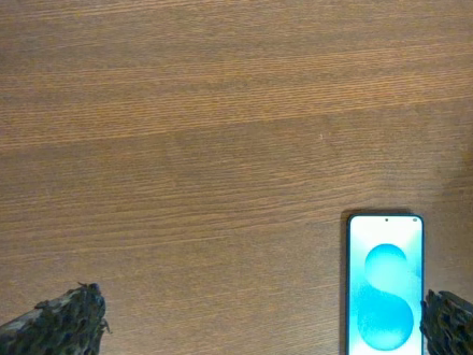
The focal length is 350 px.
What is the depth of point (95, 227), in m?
0.323
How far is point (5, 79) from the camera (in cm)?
32.1
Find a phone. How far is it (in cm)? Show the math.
Pixel: (384, 236)
Endpoints: (349, 294), (422, 295)
Size in pixels = √((422 - 349)² + (295 - 294)²) = 73 px
Real size ≈ 7.4 cm
Depth = focal length · real size / size in pixels = 350 · 7.4 / 73 = 35.5 cm
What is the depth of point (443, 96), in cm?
36.2
